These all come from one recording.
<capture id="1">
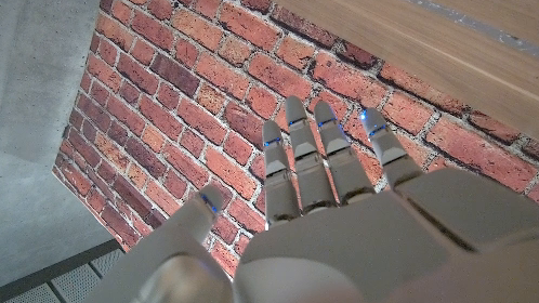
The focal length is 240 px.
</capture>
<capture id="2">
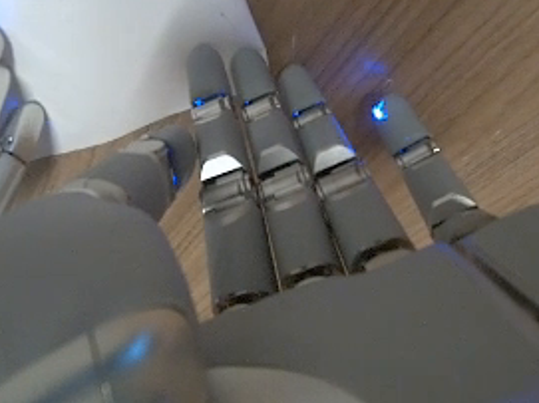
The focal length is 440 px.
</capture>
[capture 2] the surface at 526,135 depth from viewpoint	187 millimeters.
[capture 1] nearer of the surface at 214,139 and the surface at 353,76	The surface at 353,76.
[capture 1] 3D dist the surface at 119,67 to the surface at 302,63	637 millimeters.
